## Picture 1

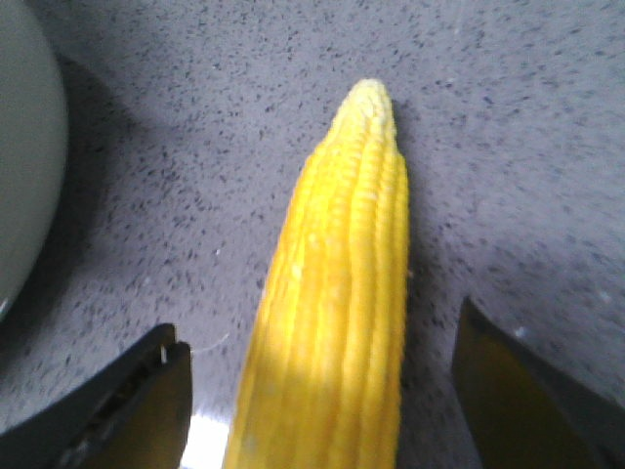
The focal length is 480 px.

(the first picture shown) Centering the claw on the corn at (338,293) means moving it 0.5 cm right and 0.0 cm up.
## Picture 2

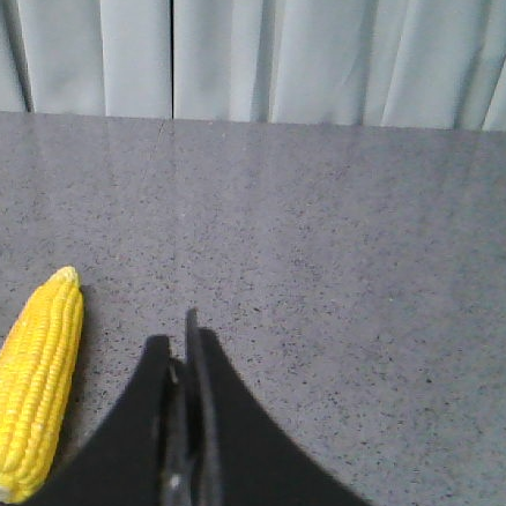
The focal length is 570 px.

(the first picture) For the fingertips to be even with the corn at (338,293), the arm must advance 3.0 cm.
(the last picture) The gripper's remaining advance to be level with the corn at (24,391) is 17.1 cm.
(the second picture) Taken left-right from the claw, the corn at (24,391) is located 8.8 cm left.
